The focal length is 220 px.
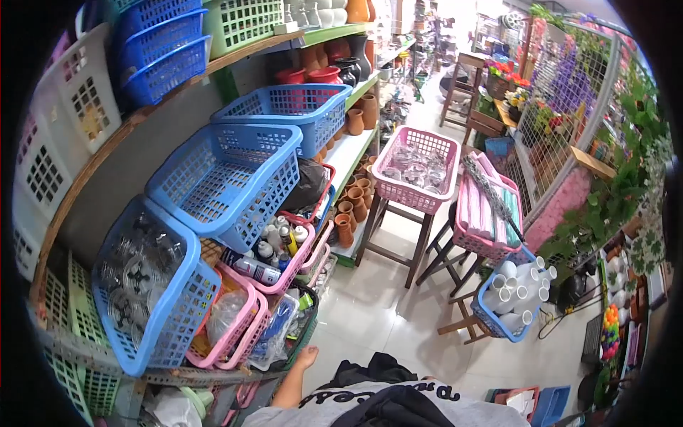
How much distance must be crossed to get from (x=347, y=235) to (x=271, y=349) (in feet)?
2.763

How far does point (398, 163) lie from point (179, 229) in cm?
86.3

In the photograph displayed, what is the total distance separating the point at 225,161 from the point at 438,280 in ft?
4.701

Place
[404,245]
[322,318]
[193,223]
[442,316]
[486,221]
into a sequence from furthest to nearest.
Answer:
1. [404,245]
2. [322,318]
3. [442,316]
4. [486,221]
5. [193,223]

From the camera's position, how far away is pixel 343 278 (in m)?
1.469

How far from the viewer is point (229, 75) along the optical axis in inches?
25.70

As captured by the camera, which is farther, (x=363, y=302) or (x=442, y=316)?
(x=363, y=302)

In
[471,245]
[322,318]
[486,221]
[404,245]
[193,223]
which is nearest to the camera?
[193,223]

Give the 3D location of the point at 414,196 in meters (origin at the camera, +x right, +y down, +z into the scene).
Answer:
(0.248, -0.057, 0.773)

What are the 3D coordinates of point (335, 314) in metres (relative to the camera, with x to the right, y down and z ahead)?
(-0.076, 0.694, 1.352)

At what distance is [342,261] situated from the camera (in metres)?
1.466

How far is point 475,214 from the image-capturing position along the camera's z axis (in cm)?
71.9

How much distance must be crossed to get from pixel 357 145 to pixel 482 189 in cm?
83.4

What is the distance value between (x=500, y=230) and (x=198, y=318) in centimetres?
92.8

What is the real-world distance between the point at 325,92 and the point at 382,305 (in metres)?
1.269

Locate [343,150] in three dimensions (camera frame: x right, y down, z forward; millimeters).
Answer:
(-19, -380, 1318)

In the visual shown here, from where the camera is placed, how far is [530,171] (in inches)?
40.31

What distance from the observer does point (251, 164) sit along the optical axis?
603 millimetres

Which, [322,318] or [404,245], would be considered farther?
[404,245]

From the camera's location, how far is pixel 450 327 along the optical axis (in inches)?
42.51

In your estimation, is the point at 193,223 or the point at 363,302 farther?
the point at 363,302

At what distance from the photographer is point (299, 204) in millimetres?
829

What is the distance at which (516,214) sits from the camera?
729 mm
